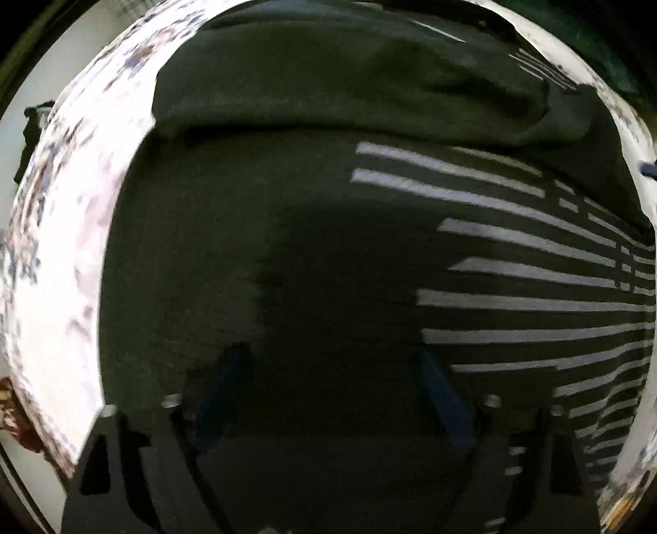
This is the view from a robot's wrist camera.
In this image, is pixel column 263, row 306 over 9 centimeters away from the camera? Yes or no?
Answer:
yes
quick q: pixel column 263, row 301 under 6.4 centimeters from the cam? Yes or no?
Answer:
no
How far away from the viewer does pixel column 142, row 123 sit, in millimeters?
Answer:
about 273 millimeters
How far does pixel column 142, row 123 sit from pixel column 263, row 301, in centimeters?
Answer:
about 42.5 centimeters
